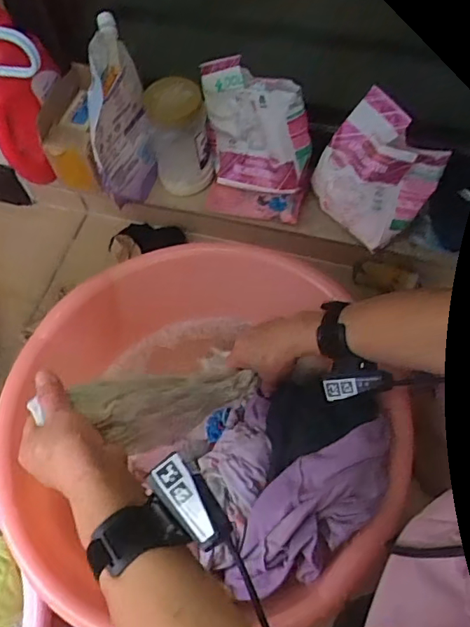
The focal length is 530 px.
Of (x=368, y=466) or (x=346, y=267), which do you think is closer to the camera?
(x=368, y=466)

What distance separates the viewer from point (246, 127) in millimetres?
862

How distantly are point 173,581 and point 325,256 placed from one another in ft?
2.261

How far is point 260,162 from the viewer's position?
0.877 metres

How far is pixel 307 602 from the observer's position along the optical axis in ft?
1.757

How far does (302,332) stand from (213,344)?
0.268 metres

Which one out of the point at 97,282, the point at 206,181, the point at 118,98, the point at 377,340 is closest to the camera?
the point at 377,340

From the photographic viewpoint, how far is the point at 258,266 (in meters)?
0.768

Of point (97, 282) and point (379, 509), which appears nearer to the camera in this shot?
point (379, 509)

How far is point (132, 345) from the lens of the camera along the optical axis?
81.5cm

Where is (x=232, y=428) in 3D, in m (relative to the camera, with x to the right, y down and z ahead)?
(-0.003, 0.148, 0.686)

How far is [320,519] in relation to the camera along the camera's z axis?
1.839 ft

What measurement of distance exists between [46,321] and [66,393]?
261 mm

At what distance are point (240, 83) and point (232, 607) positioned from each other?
72.9 cm

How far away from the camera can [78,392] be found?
0.483m

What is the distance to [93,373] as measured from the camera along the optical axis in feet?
2.619

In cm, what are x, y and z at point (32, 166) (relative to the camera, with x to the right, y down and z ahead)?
(-37.4, -27.2, 97.9)

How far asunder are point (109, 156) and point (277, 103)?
28.5 centimetres

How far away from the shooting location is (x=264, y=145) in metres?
0.859

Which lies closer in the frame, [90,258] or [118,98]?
[118,98]

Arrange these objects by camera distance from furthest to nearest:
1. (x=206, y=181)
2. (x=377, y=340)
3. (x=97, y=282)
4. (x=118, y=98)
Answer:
(x=206, y=181) > (x=118, y=98) > (x=97, y=282) > (x=377, y=340)

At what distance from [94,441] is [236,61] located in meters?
0.638

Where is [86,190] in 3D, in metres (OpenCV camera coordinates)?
(-0.272, -0.226, 0.972)
